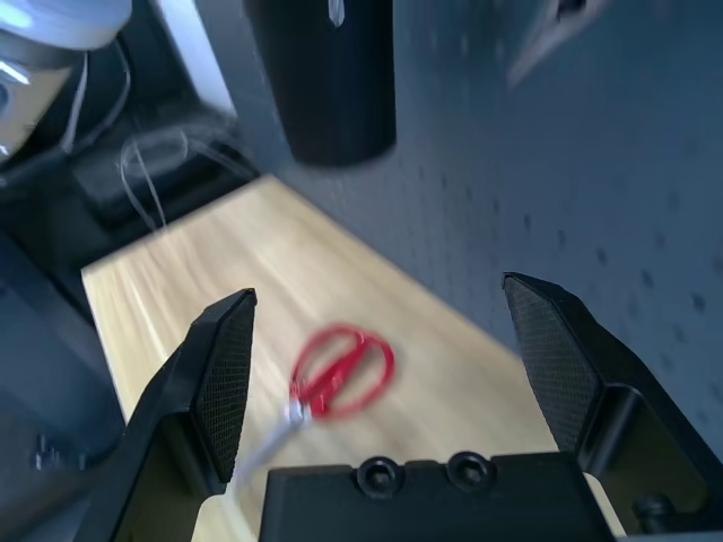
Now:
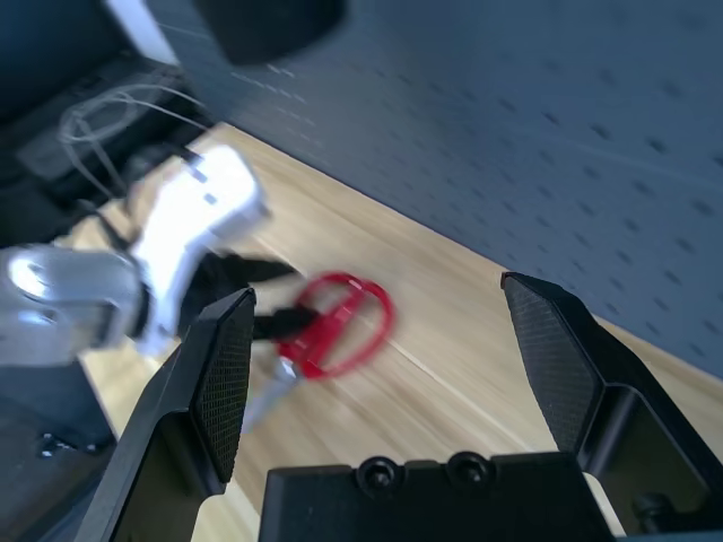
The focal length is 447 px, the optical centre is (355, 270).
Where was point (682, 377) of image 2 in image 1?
hidden
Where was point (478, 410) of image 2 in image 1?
hidden
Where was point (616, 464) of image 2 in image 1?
on the gripper
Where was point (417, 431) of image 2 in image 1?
hidden
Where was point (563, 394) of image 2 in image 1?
on the gripper
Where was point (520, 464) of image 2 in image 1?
on the gripper
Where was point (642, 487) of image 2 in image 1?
on the gripper
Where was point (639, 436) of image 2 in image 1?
on the gripper
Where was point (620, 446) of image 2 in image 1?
on the gripper
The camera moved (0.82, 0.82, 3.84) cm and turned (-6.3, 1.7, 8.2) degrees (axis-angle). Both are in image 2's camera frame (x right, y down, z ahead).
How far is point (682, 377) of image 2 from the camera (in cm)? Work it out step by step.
In image 1: hidden, so can't triangulate
Depth ≈ 28.8 cm
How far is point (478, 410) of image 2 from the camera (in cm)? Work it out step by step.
In image 1: hidden, so can't triangulate
Depth ≈ 30.7 cm
